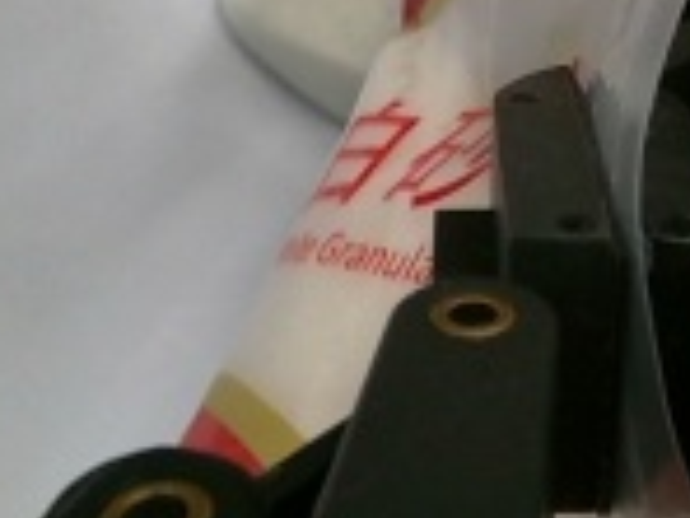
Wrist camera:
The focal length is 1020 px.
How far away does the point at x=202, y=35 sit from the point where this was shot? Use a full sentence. Relative to the camera, the point at x=202, y=35 sits at a depth of 31.5 centimetres.
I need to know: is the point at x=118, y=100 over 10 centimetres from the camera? Yes
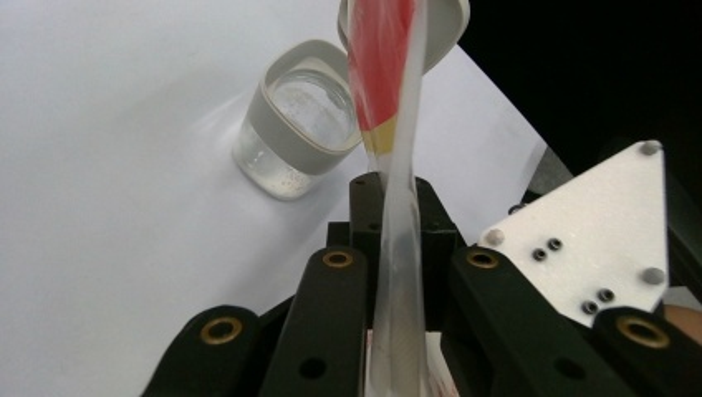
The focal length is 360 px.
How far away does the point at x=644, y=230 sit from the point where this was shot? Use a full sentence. Relative to the camera, the point at x=644, y=230 sits at a depth of 12.6 centimetres.
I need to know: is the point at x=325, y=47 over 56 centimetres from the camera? No
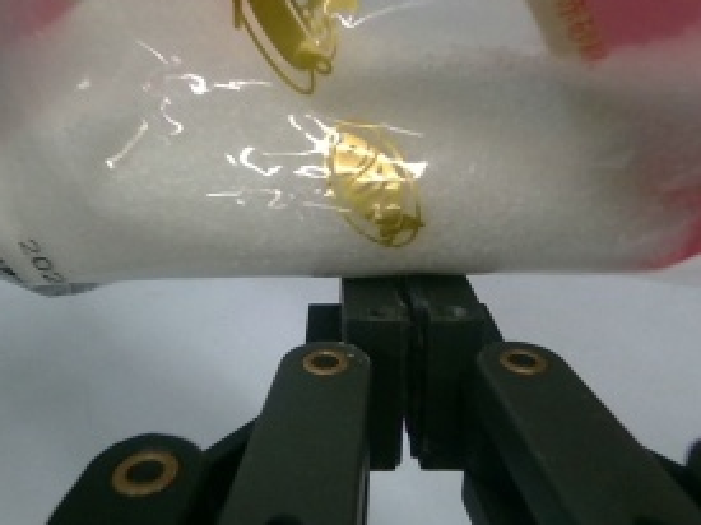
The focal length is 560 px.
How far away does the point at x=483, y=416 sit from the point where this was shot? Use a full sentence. Relative to the camera, the point at x=483, y=416 sits at a depth of 7.1 centimetres.
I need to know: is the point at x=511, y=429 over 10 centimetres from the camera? No
